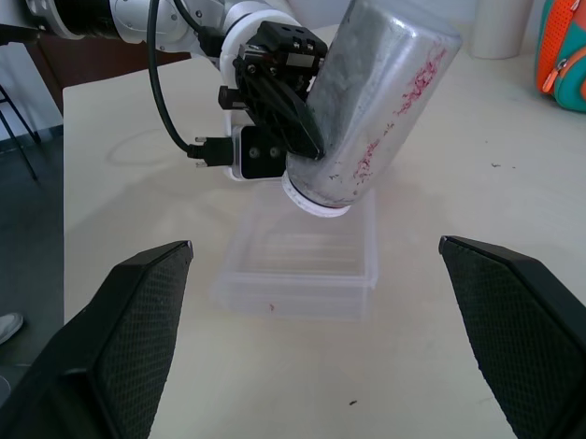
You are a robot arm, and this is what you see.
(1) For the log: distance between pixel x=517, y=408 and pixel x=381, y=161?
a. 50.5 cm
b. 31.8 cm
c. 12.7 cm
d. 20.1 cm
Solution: c
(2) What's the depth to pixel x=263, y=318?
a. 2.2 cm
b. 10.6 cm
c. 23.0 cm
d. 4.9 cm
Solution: c
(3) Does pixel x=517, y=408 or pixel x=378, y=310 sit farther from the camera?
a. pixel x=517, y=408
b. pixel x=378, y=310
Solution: b
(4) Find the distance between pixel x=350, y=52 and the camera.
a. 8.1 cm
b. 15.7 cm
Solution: b
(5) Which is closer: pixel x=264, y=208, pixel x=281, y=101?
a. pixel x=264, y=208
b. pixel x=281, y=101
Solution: b
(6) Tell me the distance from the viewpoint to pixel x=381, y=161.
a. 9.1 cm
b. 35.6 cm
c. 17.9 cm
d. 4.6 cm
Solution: c
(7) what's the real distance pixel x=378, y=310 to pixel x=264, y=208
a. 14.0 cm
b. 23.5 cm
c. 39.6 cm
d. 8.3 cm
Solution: a
